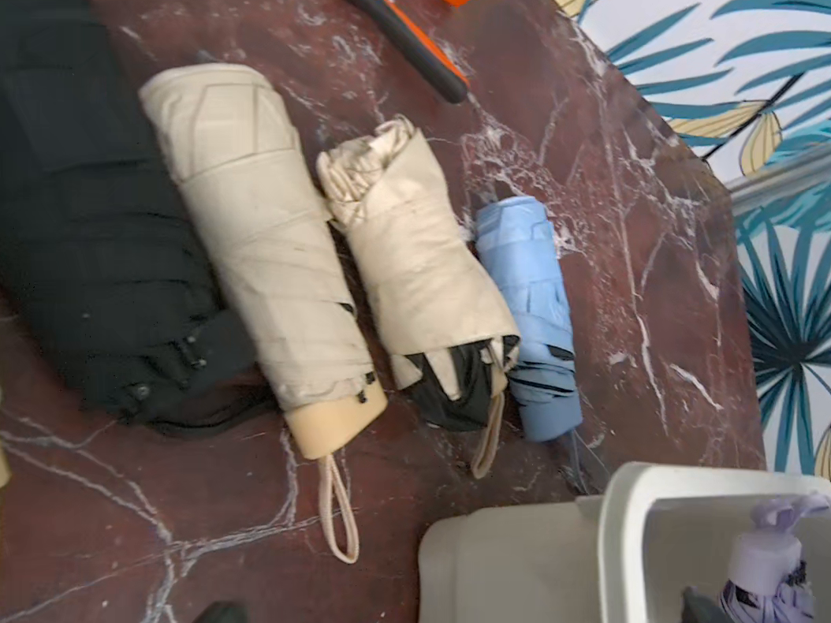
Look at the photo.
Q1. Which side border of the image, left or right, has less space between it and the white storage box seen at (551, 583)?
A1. right

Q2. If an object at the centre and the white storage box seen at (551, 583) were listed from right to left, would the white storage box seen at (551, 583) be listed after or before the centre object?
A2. before

